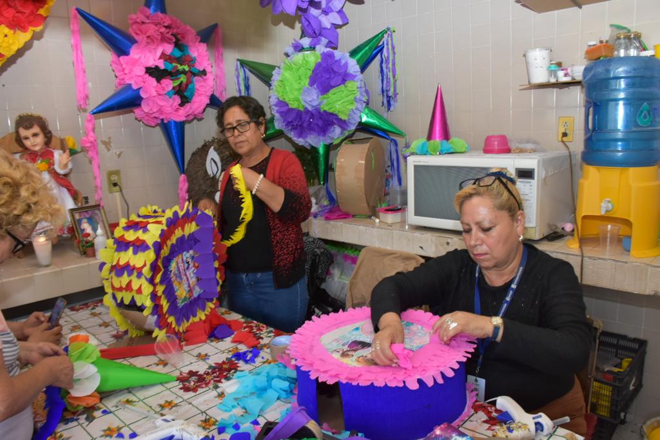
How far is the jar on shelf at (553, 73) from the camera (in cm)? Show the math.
Opposite edges: (554, 62), (550, 82)
Physical size ≈ 11.1 cm
Size in the image = √((554 − 550)² + (82 − 62)²) = 20 px
Focal length ≈ 500 px
Distance from the camera = focal length × physical size / size in the image = 500 × 11.1 / 20 = 277.5 cm
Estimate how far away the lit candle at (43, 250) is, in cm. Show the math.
Opposite edges: (39, 234), (47, 266)
Physical size ≈ 17.7 cm
Size in the image = √((47 − 39)² + (266 − 234)²) = 33 px
Distance from the camera = focal length × physical size / size in the image = 500 × 17.7 / 33 = 268.2 cm
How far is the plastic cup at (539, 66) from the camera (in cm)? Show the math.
Opposite edges: (537, 47), (537, 84)
Physical size ≈ 19.8 cm
Size in the image = 84 − 47 = 37 px
Distance from the camera = focal length × physical size / size in the image = 500 × 19.8 / 37 = 267.6 cm
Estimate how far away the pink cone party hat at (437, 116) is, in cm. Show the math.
Opposite edges: (439, 84), (439, 141)
Physical size ≈ 34.6 cm
Size in the image = 141 − 84 = 57 px
Distance from the camera = focal length × physical size / size in the image = 500 × 34.6 / 57 = 303.5 cm
